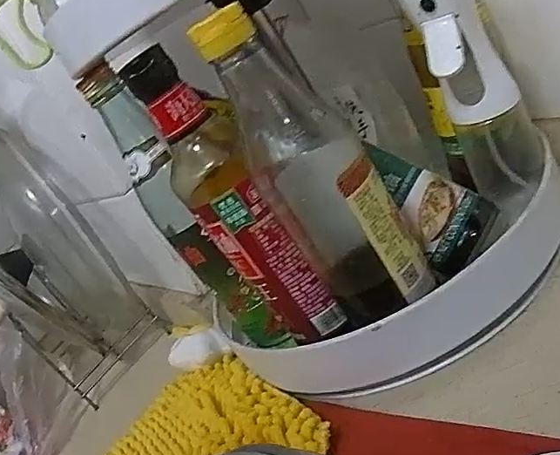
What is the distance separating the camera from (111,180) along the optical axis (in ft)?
1.924

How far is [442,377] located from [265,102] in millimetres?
205

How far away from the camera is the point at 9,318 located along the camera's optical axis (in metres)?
0.654

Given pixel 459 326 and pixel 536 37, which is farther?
pixel 536 37

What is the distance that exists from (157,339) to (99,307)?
7.9cm

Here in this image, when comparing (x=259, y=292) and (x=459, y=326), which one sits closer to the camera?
(x=459, y=326)

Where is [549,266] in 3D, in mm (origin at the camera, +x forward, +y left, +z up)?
(422, -185, -22)

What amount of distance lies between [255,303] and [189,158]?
5.70 inches

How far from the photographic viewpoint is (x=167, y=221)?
1.579ft

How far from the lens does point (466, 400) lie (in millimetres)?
371

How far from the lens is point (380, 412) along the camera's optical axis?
399 millimetres

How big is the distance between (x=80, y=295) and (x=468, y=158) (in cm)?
42.1

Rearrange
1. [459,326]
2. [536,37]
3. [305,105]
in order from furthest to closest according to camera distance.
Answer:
[536,37]
[459,326]
[305,105]

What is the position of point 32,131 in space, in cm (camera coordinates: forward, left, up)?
(61.7, 24.8, 10.6)

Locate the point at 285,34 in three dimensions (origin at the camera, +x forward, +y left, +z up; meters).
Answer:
(0.470, 0.001, 0.144)

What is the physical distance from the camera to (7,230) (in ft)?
2.278

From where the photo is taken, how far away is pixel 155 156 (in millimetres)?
461

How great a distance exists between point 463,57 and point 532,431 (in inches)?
8.84

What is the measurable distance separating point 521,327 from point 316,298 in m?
0.136

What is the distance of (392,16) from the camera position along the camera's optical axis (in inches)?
23.15

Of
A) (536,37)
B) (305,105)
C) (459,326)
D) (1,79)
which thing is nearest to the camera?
(305,105)

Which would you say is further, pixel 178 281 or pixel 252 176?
pixel 178 281

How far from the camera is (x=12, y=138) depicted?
2.146 feet
